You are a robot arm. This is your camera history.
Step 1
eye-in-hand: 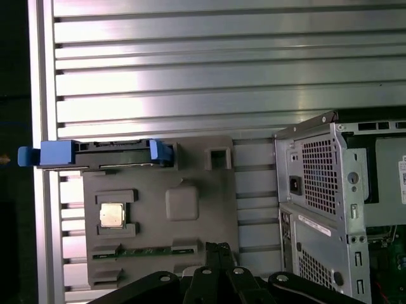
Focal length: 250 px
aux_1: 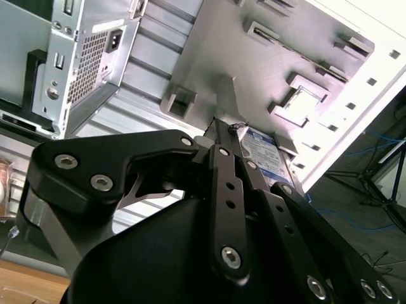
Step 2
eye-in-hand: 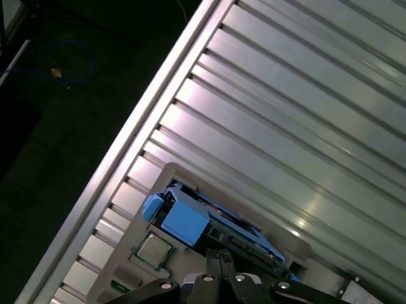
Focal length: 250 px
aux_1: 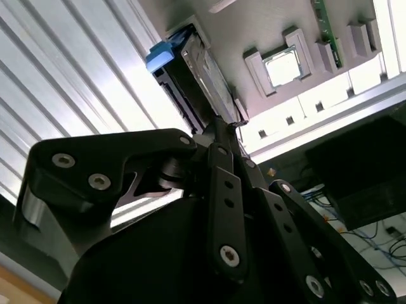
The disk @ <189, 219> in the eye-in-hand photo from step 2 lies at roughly 168 mm from the camera.
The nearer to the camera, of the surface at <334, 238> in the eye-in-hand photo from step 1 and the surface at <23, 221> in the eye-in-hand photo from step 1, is the surface at <334, 238> in the eye-in-hand photo from step 1.
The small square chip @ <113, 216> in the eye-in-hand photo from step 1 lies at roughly 343 mm from the camera.
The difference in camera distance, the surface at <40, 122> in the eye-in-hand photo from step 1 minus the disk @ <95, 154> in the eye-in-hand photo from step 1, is 152 mm.
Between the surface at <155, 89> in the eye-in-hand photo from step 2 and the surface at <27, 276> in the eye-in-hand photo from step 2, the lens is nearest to the surface at <155, 89> in the eye-in-hand photo from step 2.
